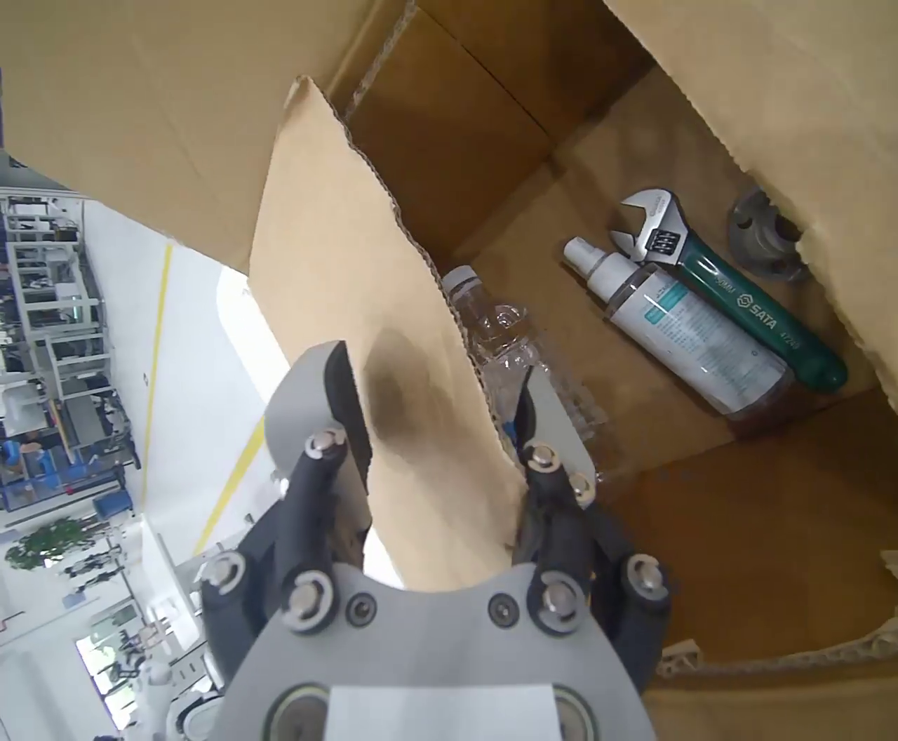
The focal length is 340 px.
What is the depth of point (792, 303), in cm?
17.5
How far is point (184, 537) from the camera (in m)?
3.56
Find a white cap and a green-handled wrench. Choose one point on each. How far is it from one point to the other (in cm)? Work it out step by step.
White cap: pixel (606, 271), depth ≈ 21.4 cm
Green-handled wrench: pixel (665, 240), depth ≈ 19.1 cm
Gap across the image ≈ 2.8 cm
Depth gap = 21.4 - 19.1 = 2.3 cm
Straight-line distance = √(gap across the image² + depth gap²) = √(2.8² + 2.3²) = 3.6 cm
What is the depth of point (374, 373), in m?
0.14
